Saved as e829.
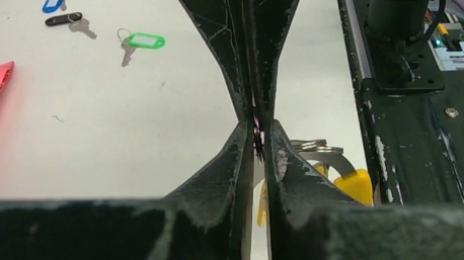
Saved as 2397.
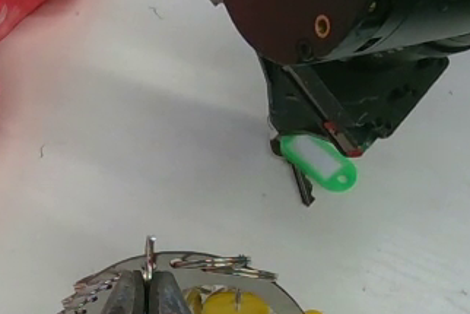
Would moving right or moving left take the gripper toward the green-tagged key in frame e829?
left
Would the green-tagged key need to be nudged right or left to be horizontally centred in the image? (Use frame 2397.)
left
